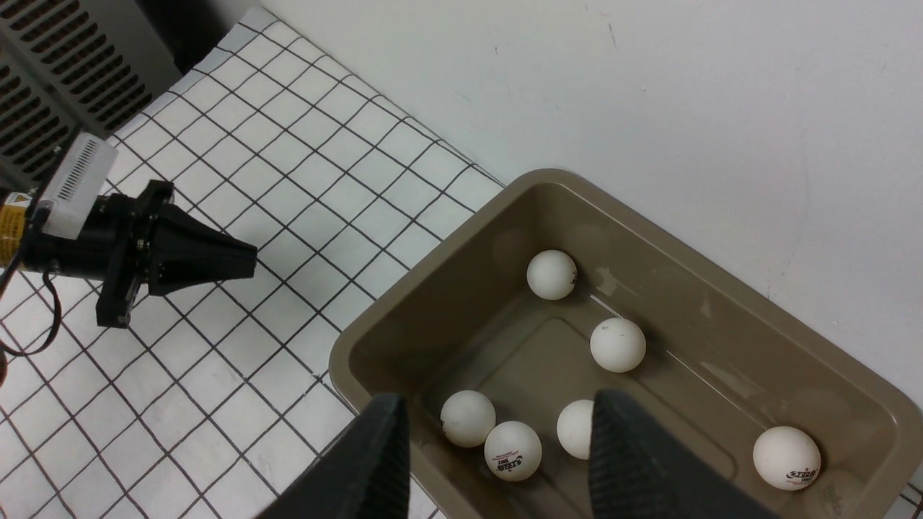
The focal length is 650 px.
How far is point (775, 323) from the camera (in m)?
0.403
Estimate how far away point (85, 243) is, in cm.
44.9
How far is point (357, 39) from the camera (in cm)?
63.6
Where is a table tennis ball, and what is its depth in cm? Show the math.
Pixel: (514, 444)
Opposite edges: (513, 421), (513, 481)
Span in the image = 481 - 421 = 60 px
Actual span ≈ 3.9 cm
Distance = focal length · actual span / span in the image = 650 · 3.9 / 60 = 42.2 cm
